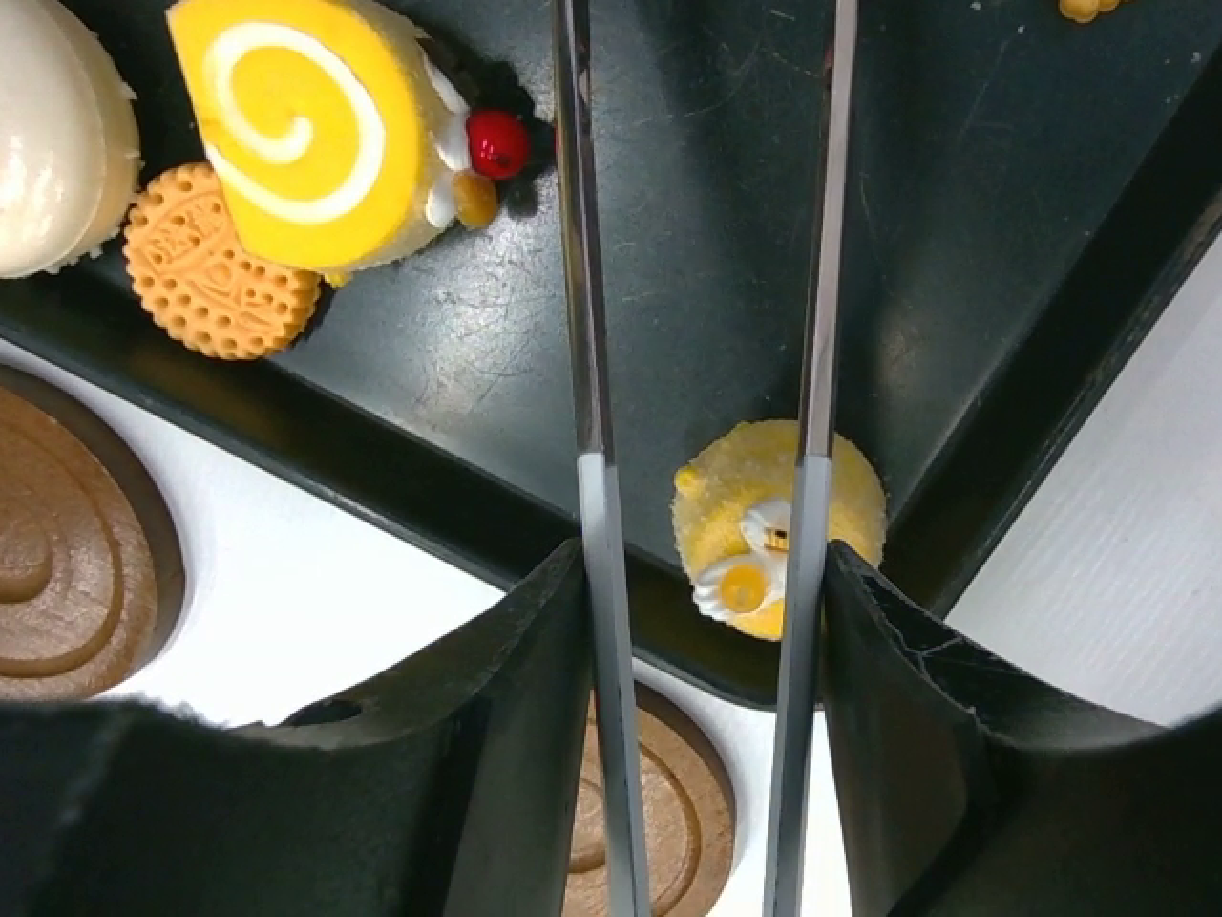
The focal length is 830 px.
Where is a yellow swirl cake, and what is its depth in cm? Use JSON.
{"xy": [356, 153], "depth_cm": 16.9}
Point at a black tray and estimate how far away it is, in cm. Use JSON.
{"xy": [1064, 144], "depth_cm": 18.7}
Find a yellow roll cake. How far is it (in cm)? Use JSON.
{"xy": [732, 486], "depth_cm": 19.7}
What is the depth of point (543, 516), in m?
0.23
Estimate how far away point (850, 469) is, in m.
0.20
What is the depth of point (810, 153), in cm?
19.3
